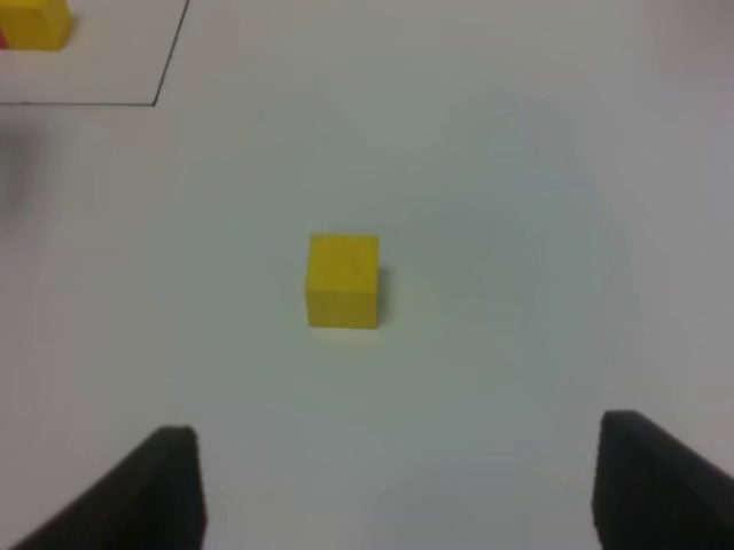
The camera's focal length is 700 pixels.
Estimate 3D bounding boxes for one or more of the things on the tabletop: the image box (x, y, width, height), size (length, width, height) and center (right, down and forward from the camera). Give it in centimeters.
- yellow cube: [305, 235, 73, 94], [4.1, 3.9, 3.7], [-1.3, 0.6, 40.3] cm

